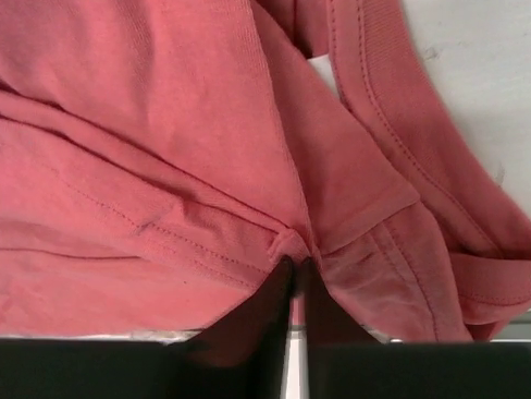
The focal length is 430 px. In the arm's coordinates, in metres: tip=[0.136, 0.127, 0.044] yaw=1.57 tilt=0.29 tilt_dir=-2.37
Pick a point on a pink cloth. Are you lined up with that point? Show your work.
Pink cloth: pixel (161, 146)
Going straight down, the gripper lands at: (306, 239)
Gap right in the image: about -0.058 m
Gap up in the image: about 0.027 m
Image right, in the arm's axes = (cos(yaw), sin(yaw)) = (cos(1.57), sin(1.57)) = (0.001, 1.000)
Image up, in the arm's axes = (-sin(yaw), cos(yaw)) = (-1.000, 0.001)
Move = gap right * image right + gap up * image up = -0.058 * (0.001, 1.000) + 0.027 * (-1.000, 0.001) = (-0.027, -0.058) m
New position = tip + move = (0.136, 0.127) + (-0.027, -0.058) = (0.109, 0.069) m
Distance to move = sqrt((-0.027)^2 + (-0.058)^2) = 0.064 m
Lined up (within 0.02 m)? 0.064 >= 0.02, so no
